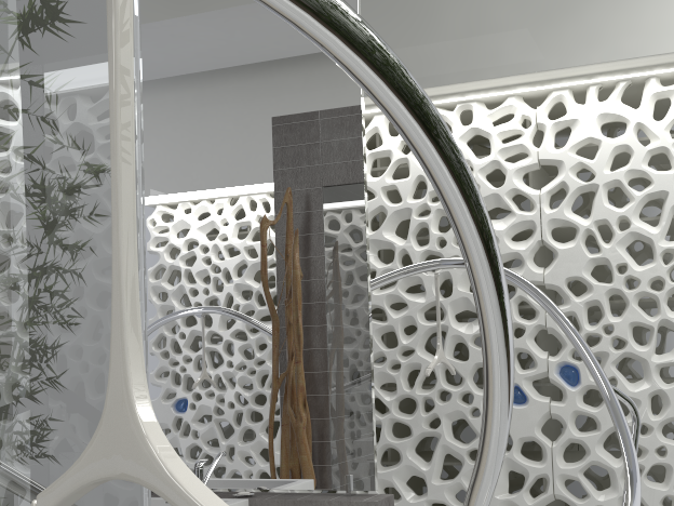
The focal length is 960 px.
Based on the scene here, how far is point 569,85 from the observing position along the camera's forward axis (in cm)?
571

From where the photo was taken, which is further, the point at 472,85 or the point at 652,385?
the point at 472,85

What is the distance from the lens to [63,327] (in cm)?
188

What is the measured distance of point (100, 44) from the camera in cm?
208

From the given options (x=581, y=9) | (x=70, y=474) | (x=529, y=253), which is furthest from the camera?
(x=529, y=253)

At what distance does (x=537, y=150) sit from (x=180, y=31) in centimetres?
252

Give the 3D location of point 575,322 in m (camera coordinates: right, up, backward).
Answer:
(1.67, -0.49, -6.70)

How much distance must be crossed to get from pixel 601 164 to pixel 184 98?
8.80 ft

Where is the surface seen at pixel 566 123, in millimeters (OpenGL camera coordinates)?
(1369, 767, -5759)

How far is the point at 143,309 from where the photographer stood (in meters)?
2.14

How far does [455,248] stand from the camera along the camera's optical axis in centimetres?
590

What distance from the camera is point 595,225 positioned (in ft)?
18.5

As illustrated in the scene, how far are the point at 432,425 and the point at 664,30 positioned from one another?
10.6ft

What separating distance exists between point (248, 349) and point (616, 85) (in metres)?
3.04

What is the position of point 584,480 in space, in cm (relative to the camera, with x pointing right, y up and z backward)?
(144, -132, -550)

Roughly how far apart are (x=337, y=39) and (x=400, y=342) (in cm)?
495

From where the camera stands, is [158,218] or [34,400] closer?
[34,400]

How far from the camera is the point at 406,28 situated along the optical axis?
18.8 feet

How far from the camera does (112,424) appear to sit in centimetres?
85

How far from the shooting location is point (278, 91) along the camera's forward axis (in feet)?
12.9

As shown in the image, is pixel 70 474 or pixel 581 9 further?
pixel 581 9

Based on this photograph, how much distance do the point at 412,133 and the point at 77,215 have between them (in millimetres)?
934

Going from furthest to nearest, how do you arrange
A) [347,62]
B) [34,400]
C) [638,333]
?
[638,333] > [34,400] > [347,62]
